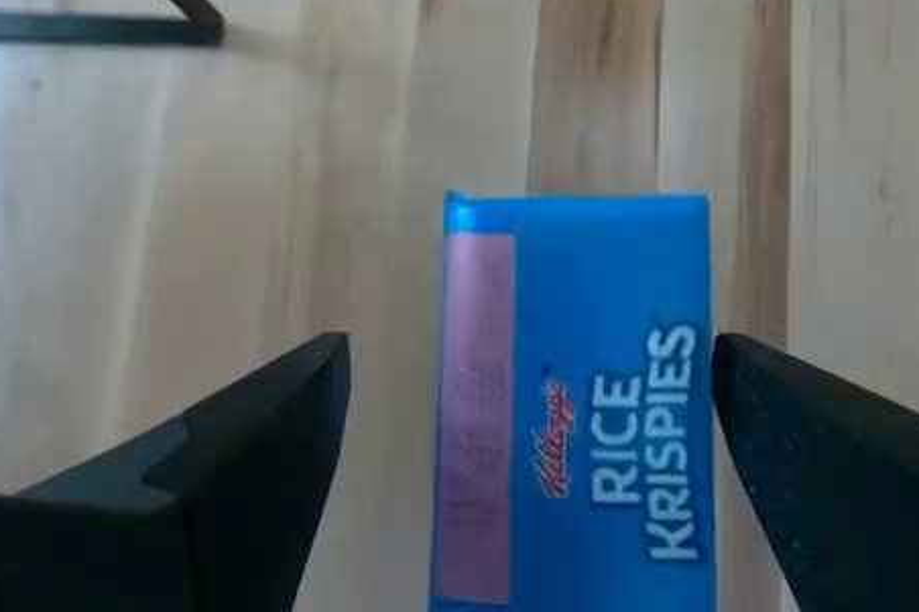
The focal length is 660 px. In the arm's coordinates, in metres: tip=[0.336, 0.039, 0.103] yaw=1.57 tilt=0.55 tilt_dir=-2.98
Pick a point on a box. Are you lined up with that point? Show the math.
Box: at (572, 436)
Where the gripper would land: (541, 366)
Error right in the picture ≈ 0.005 m
Error up in the picture ≈ -0.011 m
Picture right, in the arm's axes = (cos(yaw), sin(yaw)) = (cos(1.57), sin(1.57)) = (0.001, 1.000)
Picture up, in the arm's axes = (-sin(yaw), cos(yaw)) = (-1.000, 0.001)
Move = error right × picture right + error up × picture up = 0.005 × (0.001, 1.000) + (-0.011) × (-1.000, 0.001) = (0.011, 0.005) m
Goal = tip + move = (0.336, 0.039) + (0.011, 0.005) = (0.347, 0.044) m
Distance to move = √(0.011² + 0.005²) = 0.012 m
Lined up (within 0.02 m)? 0.012 < 0.02, so yes
